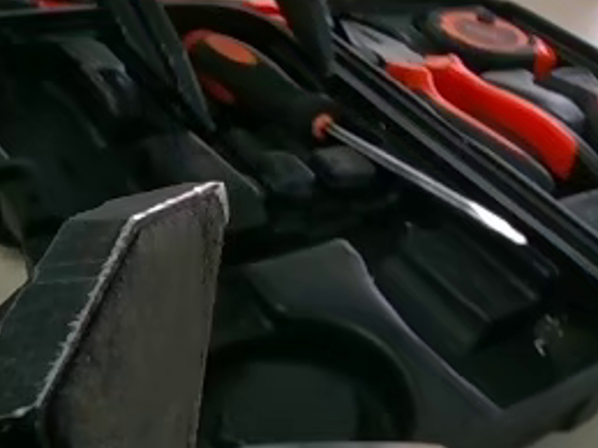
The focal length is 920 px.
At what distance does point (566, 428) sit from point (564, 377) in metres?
0.015

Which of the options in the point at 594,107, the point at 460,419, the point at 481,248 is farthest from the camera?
the point at 594,107

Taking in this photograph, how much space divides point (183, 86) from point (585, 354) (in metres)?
0.157

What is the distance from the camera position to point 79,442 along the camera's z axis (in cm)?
6.5

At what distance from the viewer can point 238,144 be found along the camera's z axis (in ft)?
1.006

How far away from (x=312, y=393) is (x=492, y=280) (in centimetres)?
7.5

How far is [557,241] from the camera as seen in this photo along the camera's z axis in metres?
0.272

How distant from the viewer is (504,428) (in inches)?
8.27

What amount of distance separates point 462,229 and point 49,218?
0.399 feet

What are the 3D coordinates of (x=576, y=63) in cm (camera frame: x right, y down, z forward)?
(13.1, -7.7, 41.5)

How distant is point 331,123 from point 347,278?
79mm

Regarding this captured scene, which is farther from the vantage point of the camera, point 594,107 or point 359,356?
point 594,107

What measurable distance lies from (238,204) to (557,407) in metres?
0.113

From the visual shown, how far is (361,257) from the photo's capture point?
0.272 metres

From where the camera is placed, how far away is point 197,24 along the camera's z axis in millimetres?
365

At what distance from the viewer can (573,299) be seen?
26.5 centimetres

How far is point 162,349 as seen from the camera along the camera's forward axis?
83 mm

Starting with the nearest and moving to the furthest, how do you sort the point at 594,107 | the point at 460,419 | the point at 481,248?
1. the point at 460,419
2. the point at 481,248
3. the point at 594,107

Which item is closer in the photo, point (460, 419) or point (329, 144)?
point (460, 419)

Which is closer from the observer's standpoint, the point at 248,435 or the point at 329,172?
the point at 248,435

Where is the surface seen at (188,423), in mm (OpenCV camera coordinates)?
(-10, 19, 90)

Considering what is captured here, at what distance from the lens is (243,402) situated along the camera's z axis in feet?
0.724

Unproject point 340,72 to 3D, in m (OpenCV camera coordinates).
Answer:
(0.016, -0.057, 0.340)
